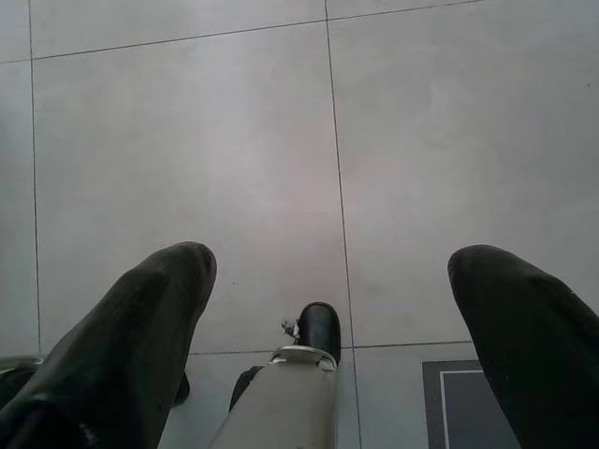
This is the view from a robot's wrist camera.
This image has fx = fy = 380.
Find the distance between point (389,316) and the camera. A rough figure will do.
I'd estimate 0.64 m.

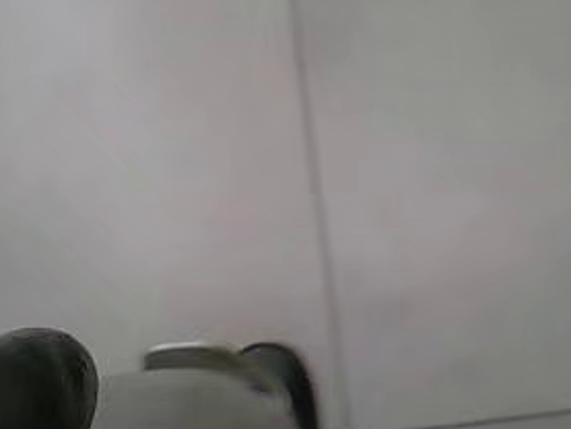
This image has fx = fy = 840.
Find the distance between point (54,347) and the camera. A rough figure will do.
I'd estimate 0.10 m.

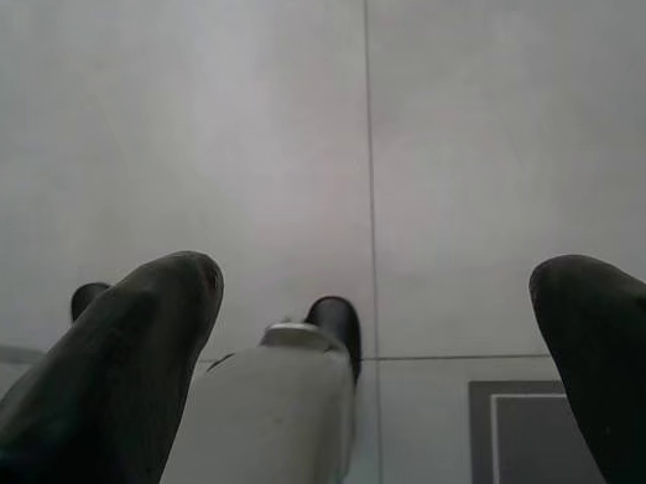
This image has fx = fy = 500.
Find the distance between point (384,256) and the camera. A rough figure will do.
I'd estimate 0.64 m.

